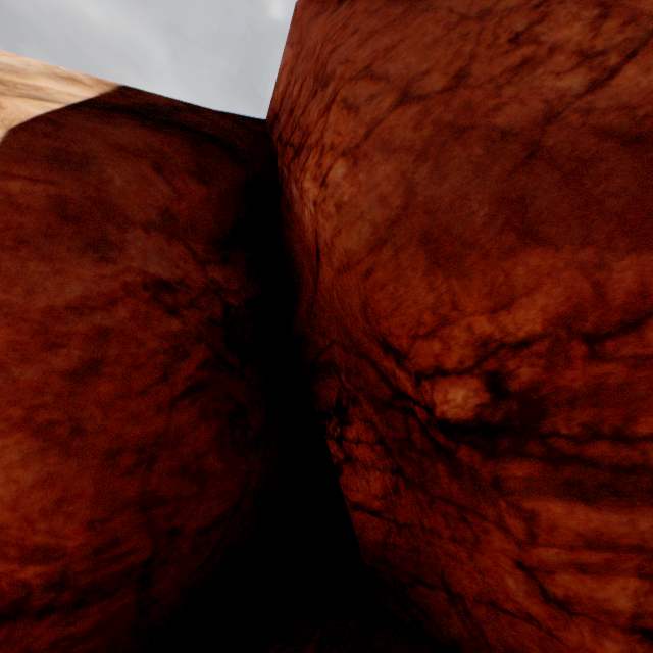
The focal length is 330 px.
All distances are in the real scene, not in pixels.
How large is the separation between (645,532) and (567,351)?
56.6 inches

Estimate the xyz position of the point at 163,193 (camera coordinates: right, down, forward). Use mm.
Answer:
(-2048, -1676, 4109)

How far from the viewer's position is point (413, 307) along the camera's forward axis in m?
3.39

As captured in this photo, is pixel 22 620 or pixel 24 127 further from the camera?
pixel 24 127

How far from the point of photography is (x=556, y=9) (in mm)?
3385

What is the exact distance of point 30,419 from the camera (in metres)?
3.24

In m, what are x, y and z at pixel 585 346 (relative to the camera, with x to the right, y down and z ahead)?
(1.98, 0.15, 2.50)

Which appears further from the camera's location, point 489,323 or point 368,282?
point 368,282

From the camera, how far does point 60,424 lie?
3.32 m

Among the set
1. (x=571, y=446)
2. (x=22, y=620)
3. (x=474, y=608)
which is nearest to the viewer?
(x=571, y=446)

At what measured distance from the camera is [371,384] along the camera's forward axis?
4.65 metres

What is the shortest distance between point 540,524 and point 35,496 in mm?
4759

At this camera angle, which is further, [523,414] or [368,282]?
[368,282]

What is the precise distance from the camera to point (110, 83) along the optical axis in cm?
506

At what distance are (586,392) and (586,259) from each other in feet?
3.43

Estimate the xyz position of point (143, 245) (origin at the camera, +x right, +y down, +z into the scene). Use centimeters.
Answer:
(-213, -94, 380)

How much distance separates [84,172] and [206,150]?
1735mm

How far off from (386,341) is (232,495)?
3.37 metres

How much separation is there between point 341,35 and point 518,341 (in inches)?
182

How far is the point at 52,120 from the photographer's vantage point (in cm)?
376

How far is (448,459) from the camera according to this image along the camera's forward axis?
12.1ft

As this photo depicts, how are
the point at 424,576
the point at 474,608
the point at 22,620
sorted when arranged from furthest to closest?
1. the point at 424,576
2. the point at 474,608
3. the point at 22,620

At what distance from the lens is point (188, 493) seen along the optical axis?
4.27 metres
